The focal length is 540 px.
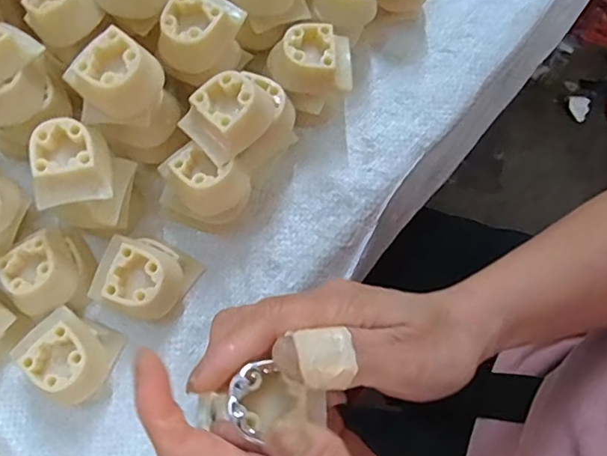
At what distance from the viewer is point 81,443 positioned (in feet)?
0.910

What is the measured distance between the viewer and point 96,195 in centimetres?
27.5

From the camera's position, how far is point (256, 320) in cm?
20.1

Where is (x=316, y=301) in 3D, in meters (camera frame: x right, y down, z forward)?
(0.005, 0.029, 0.210)

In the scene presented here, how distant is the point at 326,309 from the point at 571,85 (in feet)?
3.933

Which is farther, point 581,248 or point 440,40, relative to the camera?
point 440,40

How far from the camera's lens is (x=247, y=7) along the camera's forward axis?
322 millimetres

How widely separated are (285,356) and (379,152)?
19.1 centimetres

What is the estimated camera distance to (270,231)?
32.4cm

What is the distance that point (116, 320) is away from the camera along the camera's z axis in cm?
29.8

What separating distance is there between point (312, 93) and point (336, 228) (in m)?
0.079

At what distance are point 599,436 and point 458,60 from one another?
240 mm

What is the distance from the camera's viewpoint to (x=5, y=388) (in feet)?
0.937

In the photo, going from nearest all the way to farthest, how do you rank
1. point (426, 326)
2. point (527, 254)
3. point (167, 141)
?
point (426, 326) → point (527, 254) → point (167, 141)

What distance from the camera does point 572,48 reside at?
1.232m

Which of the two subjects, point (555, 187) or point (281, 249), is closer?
point (281, 249)

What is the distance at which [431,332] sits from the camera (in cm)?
22.0

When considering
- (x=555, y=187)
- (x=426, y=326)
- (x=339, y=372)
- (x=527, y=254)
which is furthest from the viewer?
(x=555, y=187)

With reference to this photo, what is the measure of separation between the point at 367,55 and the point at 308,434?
26.7 cm

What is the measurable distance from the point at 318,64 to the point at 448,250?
0.259 metres

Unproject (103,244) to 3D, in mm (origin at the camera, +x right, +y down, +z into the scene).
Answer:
(-121, 11, 321)

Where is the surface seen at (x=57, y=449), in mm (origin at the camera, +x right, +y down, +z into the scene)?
(-132, 119, 274)

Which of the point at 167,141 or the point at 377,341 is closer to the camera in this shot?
the point at 377,341
